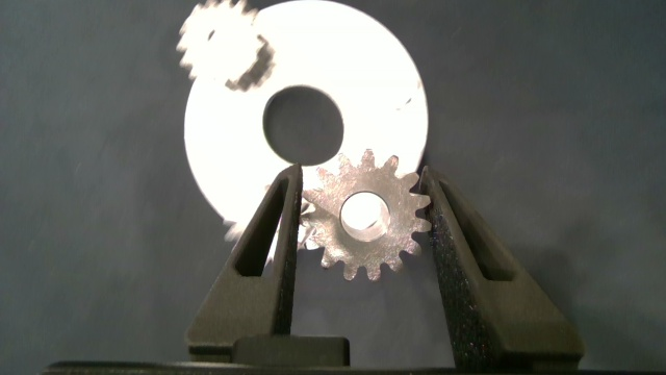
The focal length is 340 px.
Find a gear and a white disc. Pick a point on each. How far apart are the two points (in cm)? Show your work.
Gear: pixel (368, 245), depth ≈ 10.9 cm
White disc: pixel (340, 56), depth ≈ 19.4 cm
Difference across the image ≈ 9.4 cm
Depth difference = 19.4 - 10.9 = 8.5 cm
Straight-line distance = √(difference across the image² + depth difference²) = √(9.4² + 8.5²) = 12.7 cm
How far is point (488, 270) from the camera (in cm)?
8.6
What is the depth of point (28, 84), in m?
0.209
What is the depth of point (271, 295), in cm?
7.1
